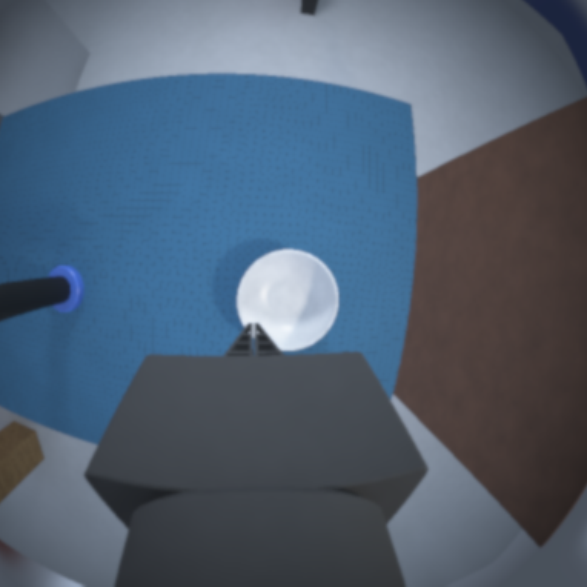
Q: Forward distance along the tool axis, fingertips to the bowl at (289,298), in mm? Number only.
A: 262
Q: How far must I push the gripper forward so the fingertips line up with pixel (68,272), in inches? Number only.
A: 10.5
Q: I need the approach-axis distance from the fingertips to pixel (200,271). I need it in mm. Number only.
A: 280
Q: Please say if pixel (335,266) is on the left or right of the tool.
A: right
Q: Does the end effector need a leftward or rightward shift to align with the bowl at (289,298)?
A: right
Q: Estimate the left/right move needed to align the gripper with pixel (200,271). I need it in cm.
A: 8.8 left
